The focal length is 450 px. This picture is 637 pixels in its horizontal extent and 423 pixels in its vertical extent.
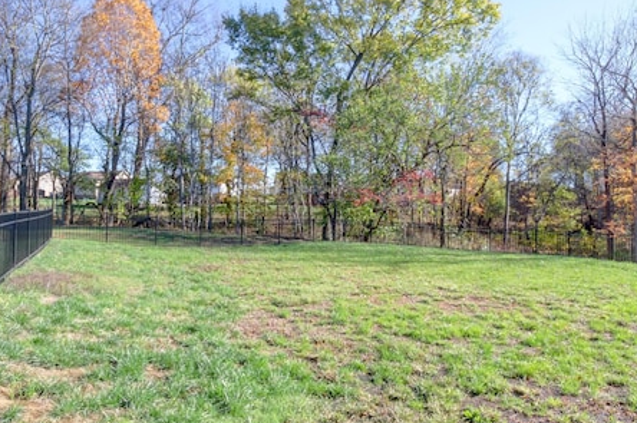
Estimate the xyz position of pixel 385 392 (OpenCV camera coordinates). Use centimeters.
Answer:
(50, 137, 341)

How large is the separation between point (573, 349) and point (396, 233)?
1411 cm

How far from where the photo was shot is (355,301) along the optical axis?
21.6 feet

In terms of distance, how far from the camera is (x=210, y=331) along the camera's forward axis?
4686 millimetres

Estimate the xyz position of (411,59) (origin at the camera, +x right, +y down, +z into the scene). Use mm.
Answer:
(3689, -6096, 18442)

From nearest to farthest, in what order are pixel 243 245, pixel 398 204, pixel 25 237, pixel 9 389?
pixel 9 389
pixel 25 237
pixel 243 245
pixel 398 204

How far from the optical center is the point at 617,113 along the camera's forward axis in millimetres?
22041

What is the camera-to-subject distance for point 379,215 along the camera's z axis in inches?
725

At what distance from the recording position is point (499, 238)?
795 inches

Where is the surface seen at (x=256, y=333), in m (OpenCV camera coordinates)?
(-0.68, 1.32, 4.81)

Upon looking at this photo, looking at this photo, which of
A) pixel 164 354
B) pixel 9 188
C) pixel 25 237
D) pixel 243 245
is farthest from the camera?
pixel 9 188

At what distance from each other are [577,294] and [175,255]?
8.94 m

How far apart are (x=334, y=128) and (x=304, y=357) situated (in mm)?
14320

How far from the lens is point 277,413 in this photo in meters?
2.90

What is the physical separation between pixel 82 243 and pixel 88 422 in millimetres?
12107

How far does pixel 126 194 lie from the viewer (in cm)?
2509

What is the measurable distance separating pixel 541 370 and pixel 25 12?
2363 centimetres

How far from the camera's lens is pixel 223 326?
5013 millimetres

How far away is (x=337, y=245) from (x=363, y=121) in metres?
5.17

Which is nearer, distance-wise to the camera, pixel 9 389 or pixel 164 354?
pixel 9 389

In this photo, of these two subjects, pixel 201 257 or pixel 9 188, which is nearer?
pixel 201 257

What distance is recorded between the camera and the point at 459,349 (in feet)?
14.6

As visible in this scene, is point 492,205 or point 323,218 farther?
point 492,205
